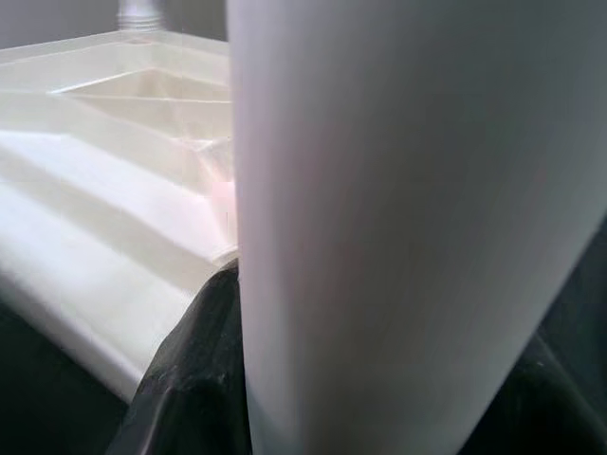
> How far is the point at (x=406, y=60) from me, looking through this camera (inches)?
The point at (x=406, y=60) sits about 1.7 inches away.
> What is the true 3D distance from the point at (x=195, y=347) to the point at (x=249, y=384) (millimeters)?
Just about 10 millimeters.
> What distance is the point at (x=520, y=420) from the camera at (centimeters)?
Somewhere near 5.8 centimeters.
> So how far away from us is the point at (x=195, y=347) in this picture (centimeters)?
Depth: 6.0 centimeters.
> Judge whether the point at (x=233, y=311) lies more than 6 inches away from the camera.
Nope.
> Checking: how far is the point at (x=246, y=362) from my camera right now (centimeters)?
Somewhere near 6.1 centimeters.
